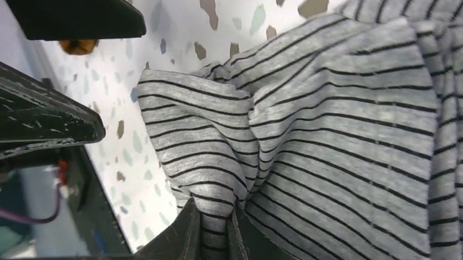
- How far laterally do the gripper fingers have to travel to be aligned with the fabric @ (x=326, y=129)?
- Right 4 cm.
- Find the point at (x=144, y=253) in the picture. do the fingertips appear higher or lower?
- Higher.
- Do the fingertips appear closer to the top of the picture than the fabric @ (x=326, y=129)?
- No.
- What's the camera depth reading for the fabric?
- 12 cm.
